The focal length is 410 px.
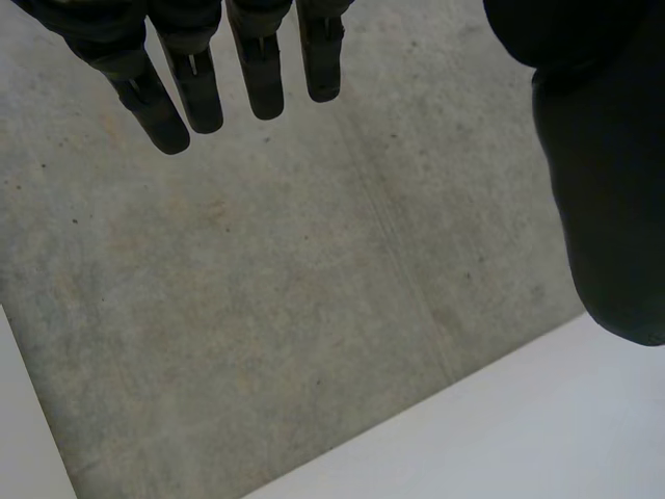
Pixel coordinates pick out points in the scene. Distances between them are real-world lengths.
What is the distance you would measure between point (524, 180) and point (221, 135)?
1.778 ft

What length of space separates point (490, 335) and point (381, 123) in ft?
1.35

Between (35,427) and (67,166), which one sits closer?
(35,427)

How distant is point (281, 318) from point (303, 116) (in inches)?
13.14

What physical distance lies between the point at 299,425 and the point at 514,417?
0.31 metres

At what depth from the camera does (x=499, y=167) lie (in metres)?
0.74

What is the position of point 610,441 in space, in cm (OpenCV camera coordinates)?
(27.0, 18.4, 39.4)

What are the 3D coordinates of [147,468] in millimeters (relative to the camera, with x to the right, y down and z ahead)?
(-265, 306, 573)

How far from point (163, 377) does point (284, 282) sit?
22.4cm

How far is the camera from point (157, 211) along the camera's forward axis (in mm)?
616

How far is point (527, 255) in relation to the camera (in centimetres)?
73.3

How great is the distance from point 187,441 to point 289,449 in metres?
0.15

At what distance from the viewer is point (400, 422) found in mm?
620

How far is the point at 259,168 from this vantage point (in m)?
0.66

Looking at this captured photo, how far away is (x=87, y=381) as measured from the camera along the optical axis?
57.0 centimetres

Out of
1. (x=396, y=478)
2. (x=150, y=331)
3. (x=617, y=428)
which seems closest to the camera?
(x=617, y=428)

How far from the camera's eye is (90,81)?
2.022 feet

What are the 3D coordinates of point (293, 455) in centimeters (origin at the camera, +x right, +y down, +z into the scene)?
(-6.1, 30.8, 61.5)

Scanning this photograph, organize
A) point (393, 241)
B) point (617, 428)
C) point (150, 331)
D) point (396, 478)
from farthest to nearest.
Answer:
1. point (393, 241)
2. point (150, 331)
3. point (396, 478)
4. point (617, 428)

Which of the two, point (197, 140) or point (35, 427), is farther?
point (197, 140)

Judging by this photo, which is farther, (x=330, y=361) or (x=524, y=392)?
(x=330, y=361)

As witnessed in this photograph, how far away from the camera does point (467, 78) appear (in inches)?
29.57

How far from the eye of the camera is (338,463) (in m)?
0.58
